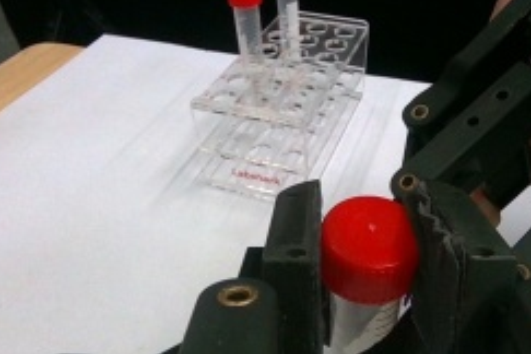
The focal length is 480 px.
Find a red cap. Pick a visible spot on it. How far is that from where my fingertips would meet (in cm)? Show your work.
Where the fingertips would meet: pixel (363, 237), depth ≈ 11.4 cm
Red cap: pixel (370, 256), depth ≈ 8.5 cm
Ahead = object depth − fingertip depth = 8.5 − 11.4 = -2.9 cm
Right of the fingertips ≈ -0.1 cm
Down from the fingertips ≈ 0.2 cm
Total distance = √(ahead² + right² + down²) = √((-2.9)² + (-0.1)² + 0.2²) = 2.9 cm
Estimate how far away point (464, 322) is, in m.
0.076
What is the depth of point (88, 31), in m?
1.386
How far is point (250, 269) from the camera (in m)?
0.086
